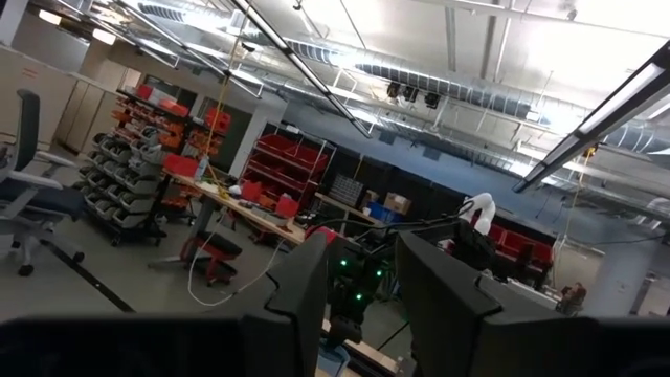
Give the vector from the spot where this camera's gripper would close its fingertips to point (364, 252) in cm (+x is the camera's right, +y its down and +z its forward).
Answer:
(4.2, 9.6, 52.7)

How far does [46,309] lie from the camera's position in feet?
5.887

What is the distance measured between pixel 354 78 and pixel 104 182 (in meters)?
3.203

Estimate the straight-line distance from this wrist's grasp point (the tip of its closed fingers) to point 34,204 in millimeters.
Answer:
2636

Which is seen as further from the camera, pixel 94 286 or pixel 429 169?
pixel 429 169

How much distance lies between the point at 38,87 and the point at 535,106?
5.330m

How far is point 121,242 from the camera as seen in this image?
293.6 cm

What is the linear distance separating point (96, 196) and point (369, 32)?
3.114 m

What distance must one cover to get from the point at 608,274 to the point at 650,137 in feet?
7.137

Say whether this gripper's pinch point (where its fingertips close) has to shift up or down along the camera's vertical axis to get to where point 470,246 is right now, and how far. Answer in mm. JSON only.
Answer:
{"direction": "down", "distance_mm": 104}

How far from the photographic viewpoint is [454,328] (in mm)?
69

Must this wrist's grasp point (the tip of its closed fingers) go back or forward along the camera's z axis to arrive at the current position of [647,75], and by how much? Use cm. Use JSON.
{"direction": "forward", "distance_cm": 149.6}

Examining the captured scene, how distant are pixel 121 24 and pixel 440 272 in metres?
6.220

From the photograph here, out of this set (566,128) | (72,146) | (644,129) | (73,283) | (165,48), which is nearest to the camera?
(73,283)

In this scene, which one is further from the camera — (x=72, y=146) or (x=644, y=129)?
(x=72, y=146)

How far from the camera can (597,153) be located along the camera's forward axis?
3582 mm

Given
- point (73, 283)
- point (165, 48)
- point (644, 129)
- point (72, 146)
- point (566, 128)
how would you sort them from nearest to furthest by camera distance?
point (73, 283) → point (644, 129) → point (566, 128) → point (72, 146) → point (165, 48)

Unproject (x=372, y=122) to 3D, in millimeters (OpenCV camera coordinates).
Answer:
(527, -1045, 5118)

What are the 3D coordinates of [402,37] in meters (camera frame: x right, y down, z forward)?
(0.665, -1.568, 3.434)

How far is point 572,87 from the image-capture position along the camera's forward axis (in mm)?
3027

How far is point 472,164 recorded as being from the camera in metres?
4.844

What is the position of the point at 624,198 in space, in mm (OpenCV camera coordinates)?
(3240, 80, 3779)

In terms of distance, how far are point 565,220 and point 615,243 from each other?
61.0 centimetres

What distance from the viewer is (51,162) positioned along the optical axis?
241.0cm

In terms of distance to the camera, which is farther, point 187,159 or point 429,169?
point 429,169

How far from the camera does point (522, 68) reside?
3.108m

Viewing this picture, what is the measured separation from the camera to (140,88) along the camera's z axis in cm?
319.8
